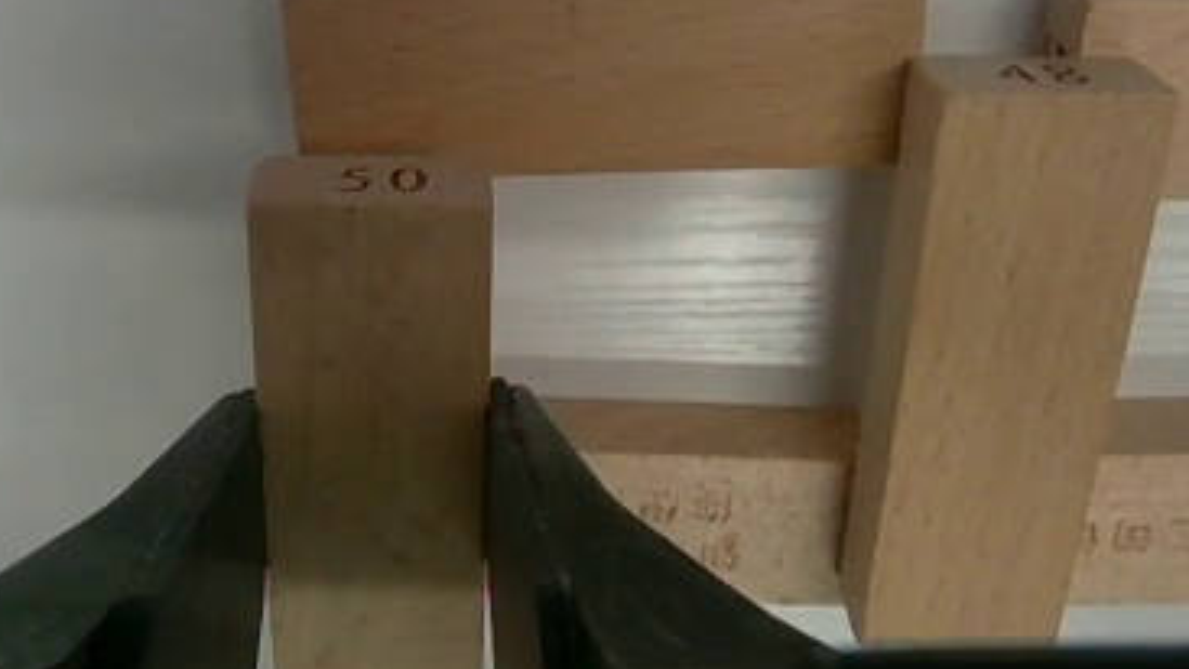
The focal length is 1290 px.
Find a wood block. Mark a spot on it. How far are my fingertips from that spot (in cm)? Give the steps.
Where the fingertips would meet: at (380, 422), depth ≈ 14.9 cm
Wood block: at (683, 60), depth ≈ 15.1 cm
Forward = object depth - fingertip depth = 15.1 - 14.9 = 0.2 cm
Right of the fingertips ≈ 3.6 cm
Down from the fingertips ≈ -4.2 cm
Total distance = sqrt(forward^2 + right^2 + down^2) = sqrt(0.2^2 + 3.6^2 + (-4.2)^2) = 5.5 cm
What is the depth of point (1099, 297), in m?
0.142
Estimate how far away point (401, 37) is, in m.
0.154
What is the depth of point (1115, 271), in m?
0.141
